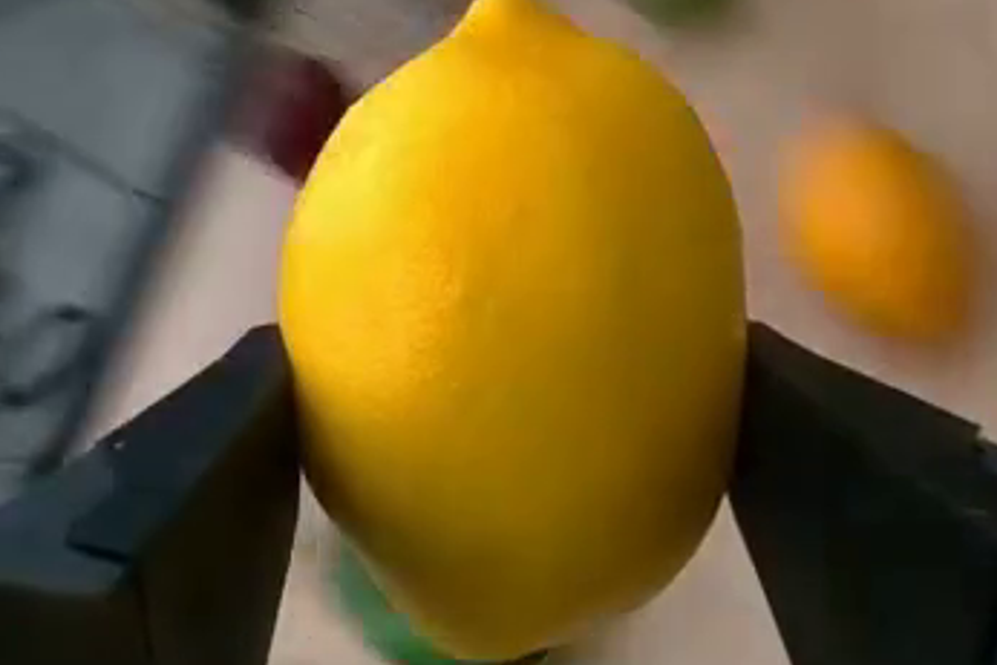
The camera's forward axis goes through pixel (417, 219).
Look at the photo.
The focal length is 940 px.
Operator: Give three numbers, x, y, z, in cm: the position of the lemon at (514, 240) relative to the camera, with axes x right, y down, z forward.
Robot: [0.8, 0.2, 8.1]
